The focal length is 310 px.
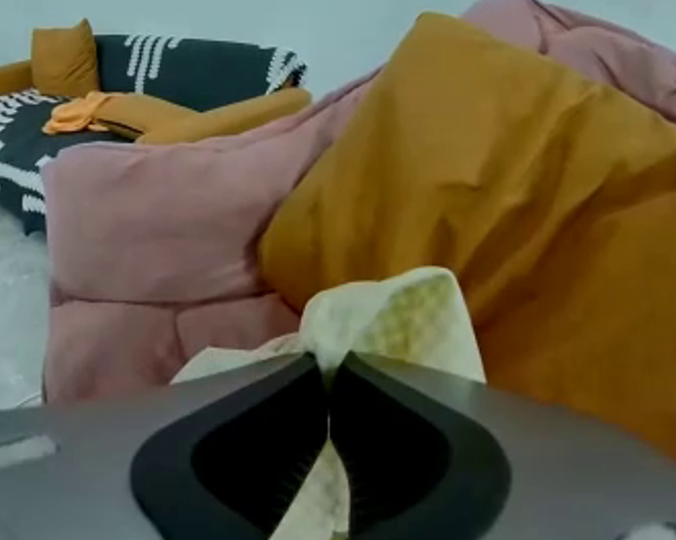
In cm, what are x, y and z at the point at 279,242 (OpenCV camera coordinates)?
(-5.8, -2.7, 30.3)

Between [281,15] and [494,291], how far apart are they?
102.8cm

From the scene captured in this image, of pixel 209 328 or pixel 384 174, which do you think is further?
pixel 209 328

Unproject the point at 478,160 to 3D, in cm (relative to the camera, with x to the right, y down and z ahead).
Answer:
(11.0, -8.2, 21.7)

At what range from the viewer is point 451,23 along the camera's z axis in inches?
9.23

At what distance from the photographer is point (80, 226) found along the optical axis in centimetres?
26.2

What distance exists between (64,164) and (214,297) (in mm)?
216

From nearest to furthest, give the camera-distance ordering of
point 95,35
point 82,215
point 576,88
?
1. point 576,88
2. point 82,215
3. point 95,35

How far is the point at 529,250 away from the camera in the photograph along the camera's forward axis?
0.201m

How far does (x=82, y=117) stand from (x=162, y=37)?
0.479 m

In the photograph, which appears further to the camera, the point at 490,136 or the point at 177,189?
the point at 177,189

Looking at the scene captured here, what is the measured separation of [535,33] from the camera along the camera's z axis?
29.1cm

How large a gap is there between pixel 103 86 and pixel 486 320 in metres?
1.643

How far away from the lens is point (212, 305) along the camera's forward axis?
32.5 centimetres

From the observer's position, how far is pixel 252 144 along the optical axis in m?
0.331

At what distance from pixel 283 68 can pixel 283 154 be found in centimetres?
69.7

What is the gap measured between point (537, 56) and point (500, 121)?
0.293ft

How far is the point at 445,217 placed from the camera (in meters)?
0.227

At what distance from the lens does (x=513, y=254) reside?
0.684ft

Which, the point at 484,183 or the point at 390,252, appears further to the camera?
the point at 390,252

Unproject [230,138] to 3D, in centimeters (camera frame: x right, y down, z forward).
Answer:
(-13.0, -15.4, 33.4)

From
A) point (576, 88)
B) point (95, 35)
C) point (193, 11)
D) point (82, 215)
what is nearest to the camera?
point (576, 88)

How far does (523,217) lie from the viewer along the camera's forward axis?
20.2cm
